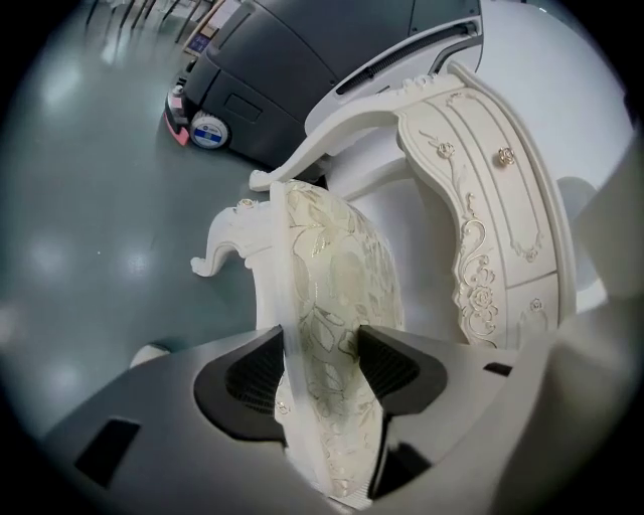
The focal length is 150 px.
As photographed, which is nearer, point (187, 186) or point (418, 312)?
point (187, 186)

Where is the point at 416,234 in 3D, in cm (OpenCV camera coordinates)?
(37.6, -8.5, 54.3)

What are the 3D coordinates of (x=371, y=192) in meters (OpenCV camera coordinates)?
(0.236, -0.298, 0.661)

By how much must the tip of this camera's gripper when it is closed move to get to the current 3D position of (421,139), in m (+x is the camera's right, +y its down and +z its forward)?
(0.174, -0.268, 0.097)

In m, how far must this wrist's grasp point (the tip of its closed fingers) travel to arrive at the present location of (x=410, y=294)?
0.59

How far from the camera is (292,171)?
17.92 inches

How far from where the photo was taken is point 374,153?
0.61 meters

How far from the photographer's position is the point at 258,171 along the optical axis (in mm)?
507

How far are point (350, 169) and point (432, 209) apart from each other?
0.44 m

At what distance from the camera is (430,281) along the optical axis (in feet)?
1.67

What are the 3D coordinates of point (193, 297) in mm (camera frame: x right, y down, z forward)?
(-335, 108, 324)

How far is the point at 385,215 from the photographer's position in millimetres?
625

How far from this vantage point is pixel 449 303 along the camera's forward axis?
457 mm

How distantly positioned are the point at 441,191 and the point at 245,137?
1.949ft

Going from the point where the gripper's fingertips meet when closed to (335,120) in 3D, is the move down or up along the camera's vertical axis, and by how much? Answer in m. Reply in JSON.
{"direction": "up", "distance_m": 0.405}

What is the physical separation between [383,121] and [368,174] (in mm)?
357

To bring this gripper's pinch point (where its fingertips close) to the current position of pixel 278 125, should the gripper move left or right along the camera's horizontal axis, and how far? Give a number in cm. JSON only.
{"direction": "left", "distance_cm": 15.3}

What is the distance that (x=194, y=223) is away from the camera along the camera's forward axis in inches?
14.41

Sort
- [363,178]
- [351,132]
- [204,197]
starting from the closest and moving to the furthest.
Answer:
[351,132], [204,197], [363,178]

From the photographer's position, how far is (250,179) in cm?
51.2

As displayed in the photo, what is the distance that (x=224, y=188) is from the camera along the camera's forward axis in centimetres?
44.9

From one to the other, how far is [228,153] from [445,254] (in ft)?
2.91

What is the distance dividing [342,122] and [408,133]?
0.17 meters

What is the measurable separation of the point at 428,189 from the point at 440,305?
0.44m

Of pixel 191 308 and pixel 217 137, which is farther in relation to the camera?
pixel 217 137

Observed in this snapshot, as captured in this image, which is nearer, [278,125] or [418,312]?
[278,125]

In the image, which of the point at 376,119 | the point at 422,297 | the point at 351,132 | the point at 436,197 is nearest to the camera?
the point at 376,119
